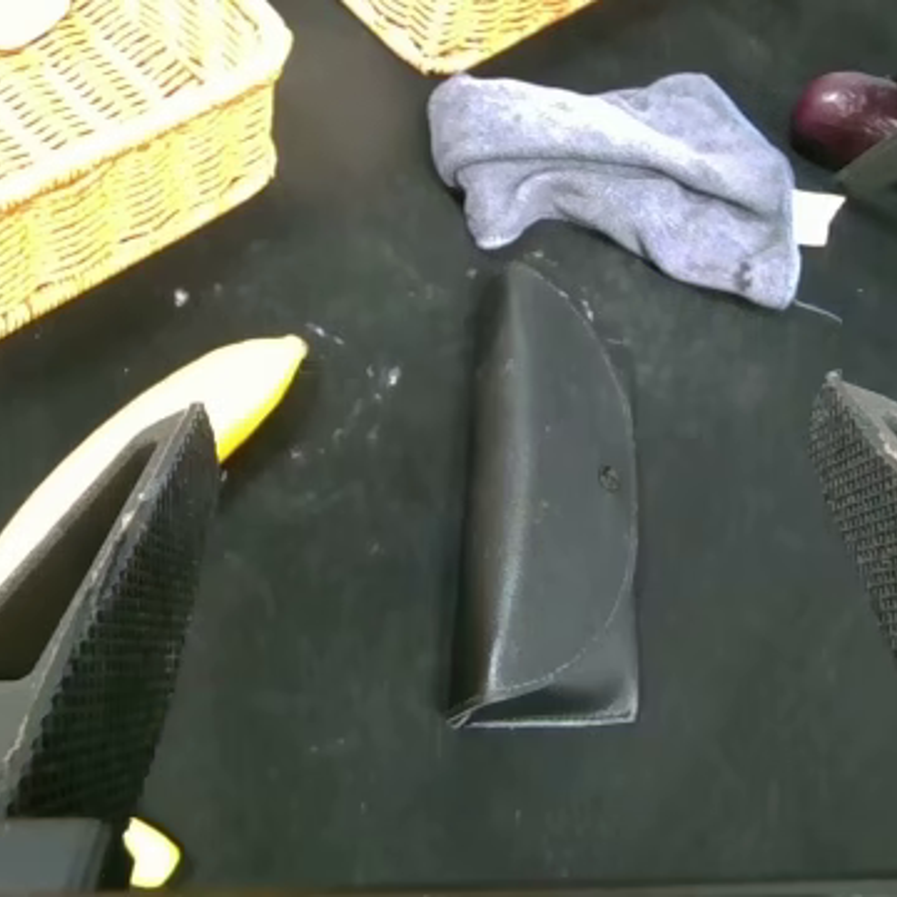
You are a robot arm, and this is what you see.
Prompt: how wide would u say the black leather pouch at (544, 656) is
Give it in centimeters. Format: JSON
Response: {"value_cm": 6.3}

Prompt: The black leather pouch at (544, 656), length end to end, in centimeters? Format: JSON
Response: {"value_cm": 17.0}

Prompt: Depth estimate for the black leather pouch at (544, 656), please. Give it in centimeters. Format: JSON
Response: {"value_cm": 26.2}

